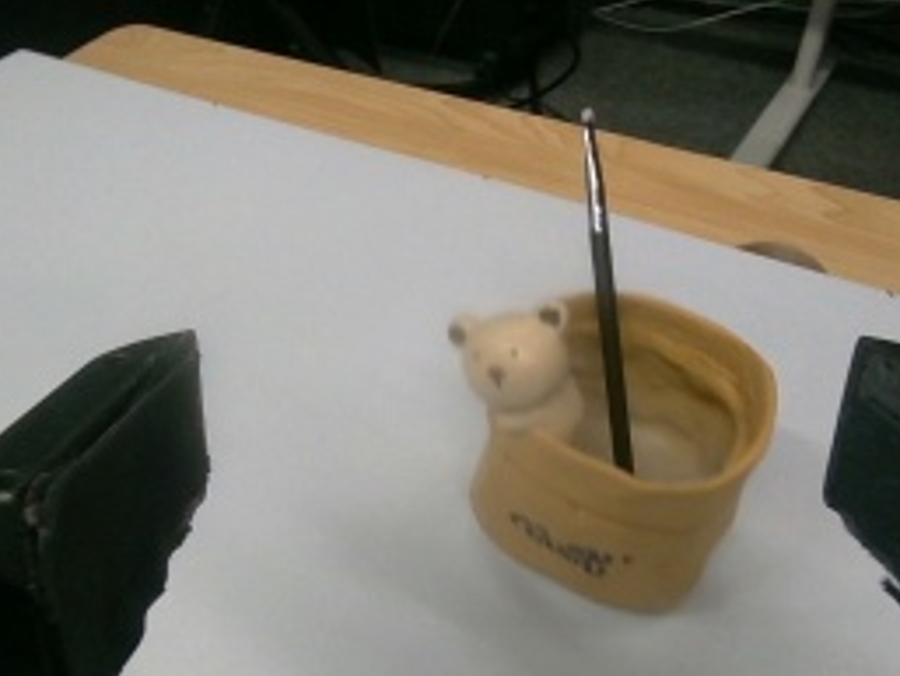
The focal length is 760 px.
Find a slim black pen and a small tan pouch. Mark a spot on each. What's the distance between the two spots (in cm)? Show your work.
Slim black pen: at (607, 316), depth ≈ 22.9 cm
Small tan pouch: at (614, 530), depth ≈ 20.6 cm
Offset in the image plane ≈ 5.9 cm
Depth offset = 22.9 - 20.6 = 2.3 cm
Distance = sqrt(offset in the image plane^2 + depth offset^2) = sqrt(5.9^2 + 2.3^2) = 6.3 cm
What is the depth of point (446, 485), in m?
0.282
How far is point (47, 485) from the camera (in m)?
0.065
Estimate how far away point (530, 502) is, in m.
0.221
